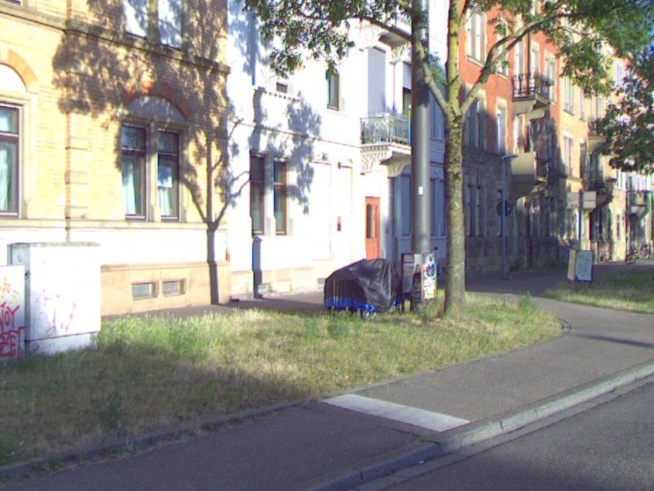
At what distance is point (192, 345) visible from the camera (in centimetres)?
913

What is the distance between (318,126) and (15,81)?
10128 millimetres

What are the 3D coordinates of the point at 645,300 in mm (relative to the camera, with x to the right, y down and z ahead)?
(7080, 1174, 18826)

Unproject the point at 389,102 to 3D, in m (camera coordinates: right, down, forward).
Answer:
(1.93, -4.42, 25.15)

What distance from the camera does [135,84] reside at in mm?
14683

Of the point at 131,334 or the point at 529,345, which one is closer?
the point at 131,334

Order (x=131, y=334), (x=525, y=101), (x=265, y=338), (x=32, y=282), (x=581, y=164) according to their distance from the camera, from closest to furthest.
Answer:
(x=32, y=282) < (x=131, y=334) < (x=265, y=338) < (x=525, y=101) < (x=581, y=164)

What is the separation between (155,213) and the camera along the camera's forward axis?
1525cm

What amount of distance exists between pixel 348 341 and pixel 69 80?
7.00m

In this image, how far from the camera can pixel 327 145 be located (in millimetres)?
21641

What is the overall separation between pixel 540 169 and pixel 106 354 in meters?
30.3

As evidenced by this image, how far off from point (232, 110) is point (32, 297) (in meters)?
9.79

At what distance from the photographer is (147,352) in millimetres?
9065

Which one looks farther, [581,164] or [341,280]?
[581,164]

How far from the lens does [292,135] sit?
1995 cm

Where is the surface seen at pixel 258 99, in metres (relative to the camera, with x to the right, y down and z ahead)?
(-1.71, -3.43, 18.64)

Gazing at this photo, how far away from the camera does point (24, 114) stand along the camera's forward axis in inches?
494

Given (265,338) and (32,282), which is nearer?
(32,282)

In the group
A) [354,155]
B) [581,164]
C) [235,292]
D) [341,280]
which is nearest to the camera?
[341,280]

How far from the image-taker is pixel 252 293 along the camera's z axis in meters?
18.4

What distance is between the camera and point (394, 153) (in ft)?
82.3

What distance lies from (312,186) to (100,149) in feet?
27.6

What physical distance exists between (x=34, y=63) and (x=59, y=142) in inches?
55.4
